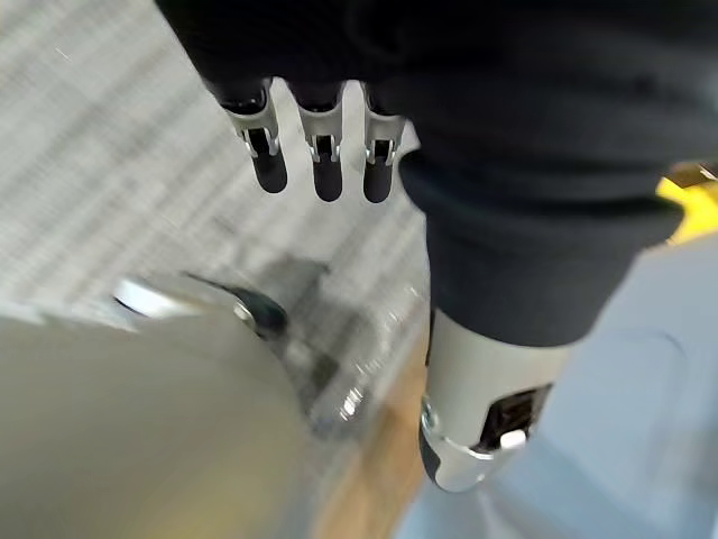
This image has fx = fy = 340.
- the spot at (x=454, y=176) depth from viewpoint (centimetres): 6.2
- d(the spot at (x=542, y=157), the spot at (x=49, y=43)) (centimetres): 79.3
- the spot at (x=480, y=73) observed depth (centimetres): 4.8
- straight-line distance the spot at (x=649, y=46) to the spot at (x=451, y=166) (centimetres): 2.9
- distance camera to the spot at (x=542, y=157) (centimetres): 5.3
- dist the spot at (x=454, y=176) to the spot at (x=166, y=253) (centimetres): 55.6
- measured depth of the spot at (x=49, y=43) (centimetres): 52.7
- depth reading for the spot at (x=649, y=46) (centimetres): 4.1
